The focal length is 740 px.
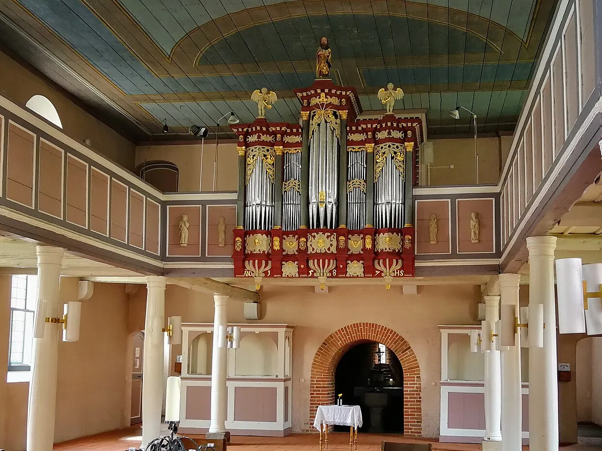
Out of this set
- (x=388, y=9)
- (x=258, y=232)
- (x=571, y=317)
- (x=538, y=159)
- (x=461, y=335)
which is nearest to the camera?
(x=571, y=317)

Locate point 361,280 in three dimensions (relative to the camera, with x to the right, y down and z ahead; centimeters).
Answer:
(97, 89, 1177)

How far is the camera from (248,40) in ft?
31.7

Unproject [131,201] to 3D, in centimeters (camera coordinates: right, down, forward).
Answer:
(-235, -32, 1038)

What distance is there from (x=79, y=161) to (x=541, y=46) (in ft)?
19.4

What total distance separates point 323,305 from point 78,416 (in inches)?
229

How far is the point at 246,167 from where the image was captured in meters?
11.1

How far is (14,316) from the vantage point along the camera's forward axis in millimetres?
13828

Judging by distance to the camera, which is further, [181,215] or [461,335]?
[461,335]

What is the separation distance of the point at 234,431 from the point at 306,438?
1608 millimetres

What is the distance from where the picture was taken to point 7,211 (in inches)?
284

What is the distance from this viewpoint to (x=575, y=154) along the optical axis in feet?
15.0

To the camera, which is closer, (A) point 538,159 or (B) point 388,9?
(A) point 538,159

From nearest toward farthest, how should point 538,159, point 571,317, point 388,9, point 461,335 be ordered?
point 571,317 → point 538,159 → point 388,9 → point 461,335

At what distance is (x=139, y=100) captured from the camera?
11959 mm

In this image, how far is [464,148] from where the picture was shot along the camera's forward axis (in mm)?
14011

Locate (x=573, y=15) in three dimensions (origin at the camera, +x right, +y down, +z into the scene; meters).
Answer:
(1.71, -1.32, 4.71)

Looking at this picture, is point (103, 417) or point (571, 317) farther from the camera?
point (103, 417)

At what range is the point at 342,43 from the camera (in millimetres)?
9893

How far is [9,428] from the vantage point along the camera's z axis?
43.0 feet

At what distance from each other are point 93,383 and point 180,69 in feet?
26.9

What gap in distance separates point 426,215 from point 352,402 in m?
8.77

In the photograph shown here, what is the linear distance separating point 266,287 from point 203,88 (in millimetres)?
6842
